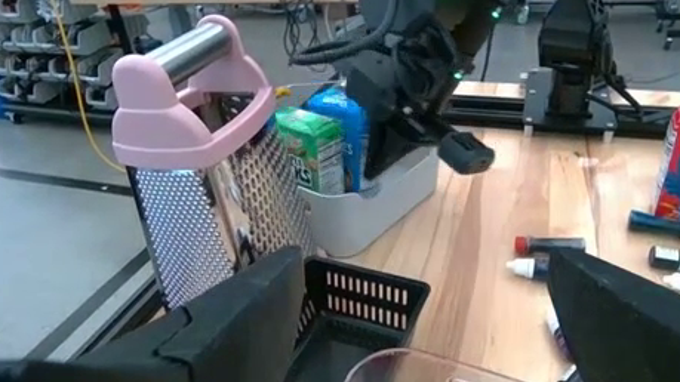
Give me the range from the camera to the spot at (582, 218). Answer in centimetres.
About 49.8 cm.
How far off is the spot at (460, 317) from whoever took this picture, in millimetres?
About 407 mm.
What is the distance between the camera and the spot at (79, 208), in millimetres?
About 2278 mm.
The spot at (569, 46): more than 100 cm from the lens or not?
No.
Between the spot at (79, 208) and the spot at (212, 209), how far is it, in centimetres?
About 223.6 cm.
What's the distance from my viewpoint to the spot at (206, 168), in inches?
About 12.4 in.
